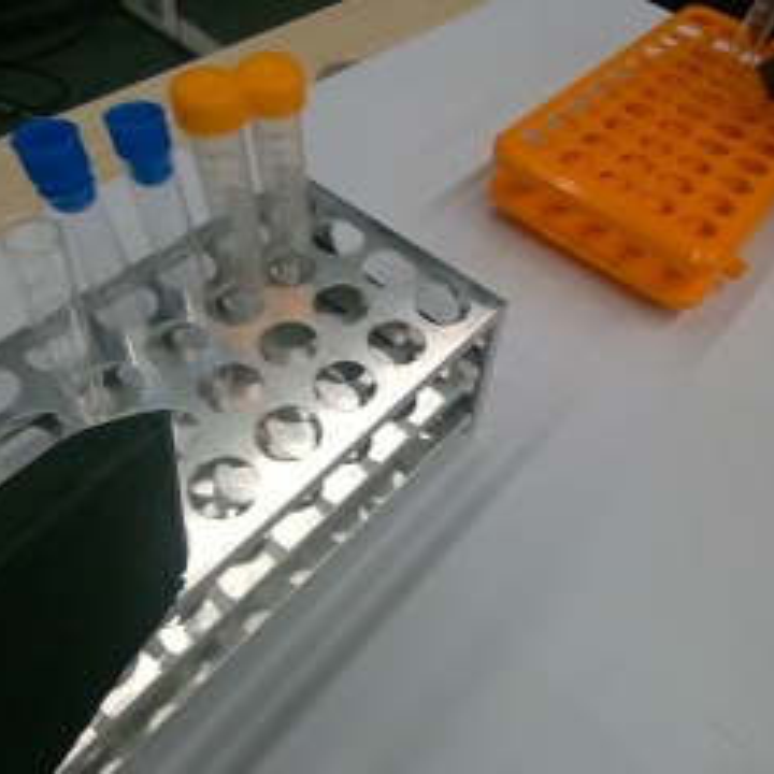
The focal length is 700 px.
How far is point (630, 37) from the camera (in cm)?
52.7
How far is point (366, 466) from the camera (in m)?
0.229
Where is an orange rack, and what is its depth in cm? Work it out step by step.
Pixel: (656, 159)
Edge pixels: (583, 79), (773, 206)
Apparent size = √((773 - 583)² + (206 - 79)²) = 229 px
Real size ≈ 12.5 cm
Depth = focal length · real size / apparent size = 700 · 12.5 / 229 = 38.2 cm
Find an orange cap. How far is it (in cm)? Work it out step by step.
Pixel: (208, 88)
Edge pixels: (172, 101), (243, 101)
Apparent size = 243 - 172 = 71 px
Real size ≈ 2.0 cm
Depth = focal length · real size / apparent size = 700 · 2.0 / 71 = 19.7 cm
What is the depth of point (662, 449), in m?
0.302
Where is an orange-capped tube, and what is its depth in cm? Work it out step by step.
Pixel: (269, 72)
Edge pixels: (267, 51), (303, 278)
Apparent size = √((303 - 267)² + (278 - 51)²) = 230 px
Real size ≈ 7.0 cm
Depth = focal length · real size / apparent size = 700 · 7.0 / 230 = 21.3 cm
